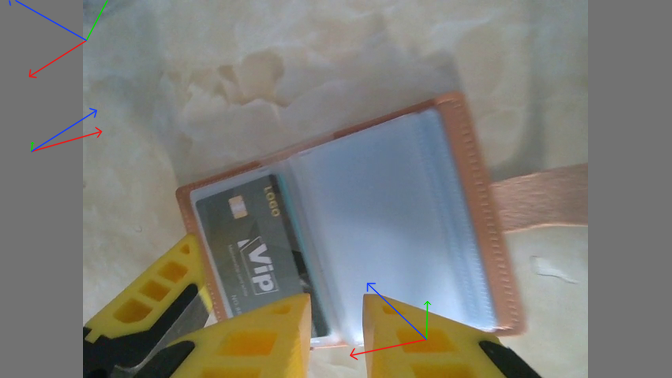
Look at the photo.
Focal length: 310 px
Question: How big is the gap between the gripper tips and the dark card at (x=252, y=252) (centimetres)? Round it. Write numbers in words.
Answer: Eight centimetres

